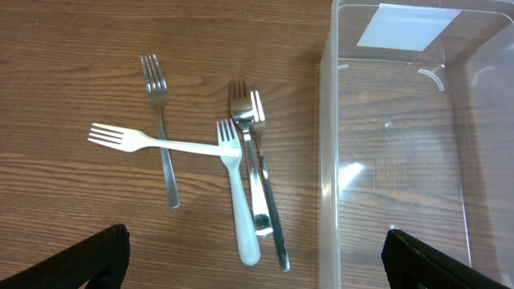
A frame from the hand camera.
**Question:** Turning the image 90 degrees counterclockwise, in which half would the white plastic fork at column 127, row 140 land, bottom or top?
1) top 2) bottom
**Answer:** 2)

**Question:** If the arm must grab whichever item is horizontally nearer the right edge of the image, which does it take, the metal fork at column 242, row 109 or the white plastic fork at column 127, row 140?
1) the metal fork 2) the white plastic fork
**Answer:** 1)

